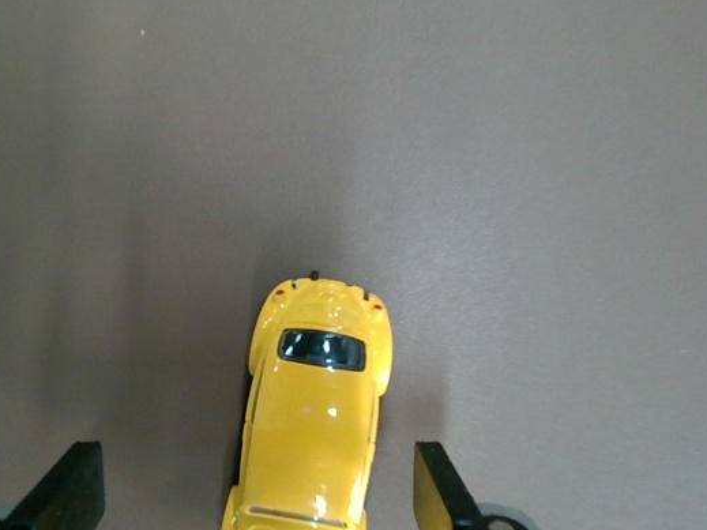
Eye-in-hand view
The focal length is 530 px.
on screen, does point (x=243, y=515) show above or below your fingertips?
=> below
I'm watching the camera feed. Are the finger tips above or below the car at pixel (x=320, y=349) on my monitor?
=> below
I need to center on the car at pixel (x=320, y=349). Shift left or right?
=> right
